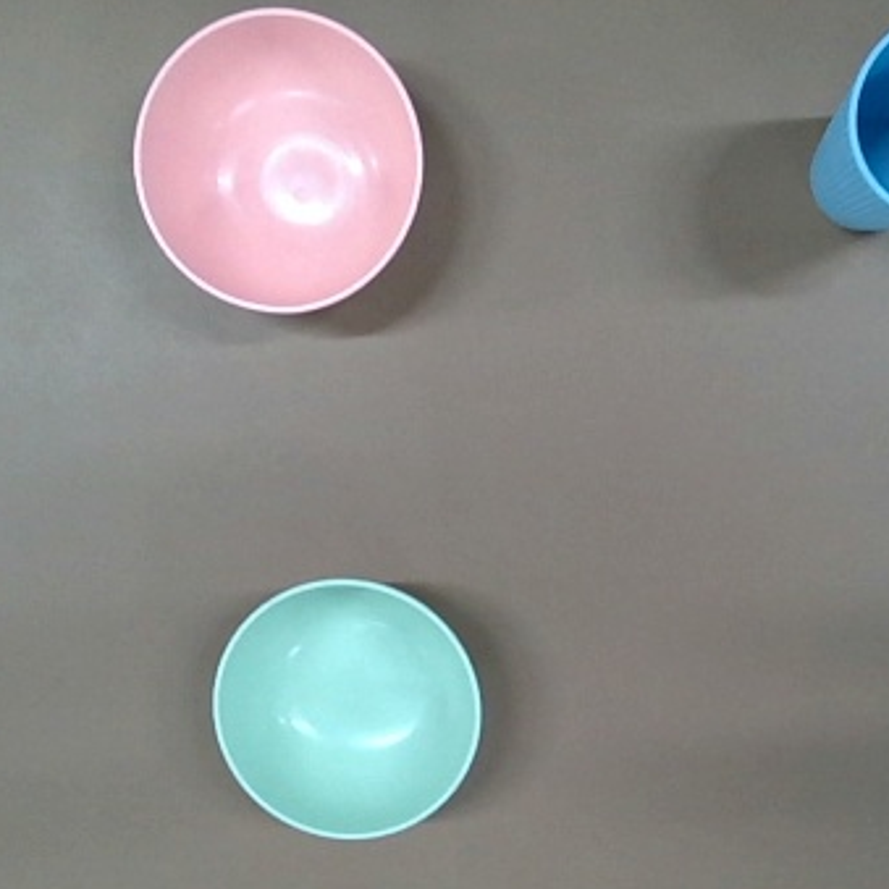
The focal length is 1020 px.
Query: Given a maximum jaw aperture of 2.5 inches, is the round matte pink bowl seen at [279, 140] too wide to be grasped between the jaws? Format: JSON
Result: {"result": true}
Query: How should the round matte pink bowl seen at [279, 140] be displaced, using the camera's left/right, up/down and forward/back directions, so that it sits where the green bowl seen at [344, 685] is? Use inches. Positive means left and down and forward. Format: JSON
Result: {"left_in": -1.1, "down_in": 10.9, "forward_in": 1.8}
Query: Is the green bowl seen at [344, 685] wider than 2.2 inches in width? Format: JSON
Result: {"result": true}
